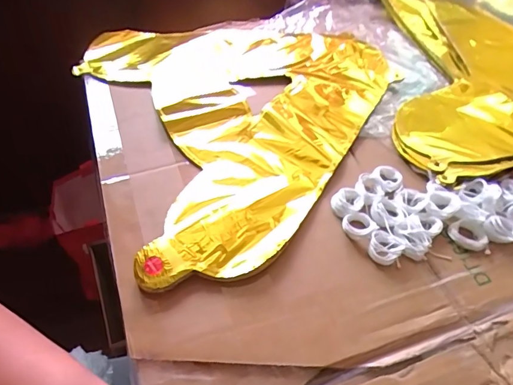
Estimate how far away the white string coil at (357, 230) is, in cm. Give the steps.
Endpoints: (342, 226), (378, 226)
Real size ≈ 3.2 cm
Apparent size = 378 - 342 = 36 px
Focal length ≈ 420 px
Distance = focal length · real size / apparent size = 420 · 3.2 / 36 = 37.3 cm
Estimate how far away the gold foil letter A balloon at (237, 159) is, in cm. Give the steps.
Endpoints: (72, 72), (402, 72)
Real size ≈ 37.9 cm
Apparent size = 402 - 72 = 330 px
Distance = focal length · real size / apparent size = 420 · 37.9 / 330 = 48.2 cm
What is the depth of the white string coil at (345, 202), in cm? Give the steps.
Endpoints: (332, 209), (363, 196)
Real size ≈ 3.1 cm
Apparent size = √((363 - 332)² + (209 - 196)²) = 34 px
Distance = focal length · real size / apparent size = 420 · 3.1 / 34 = 38.3 cm
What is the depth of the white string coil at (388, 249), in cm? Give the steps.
Endpoints: (369, 240), (401, 254)
Real size ≈ 3.0 cm
Apparent size = √((401 - 369)² + (254 - 240)²) = 35 px
Distance = focal length · real size / apparent size = 420 · 3.0 / 35 = 36.0 cm
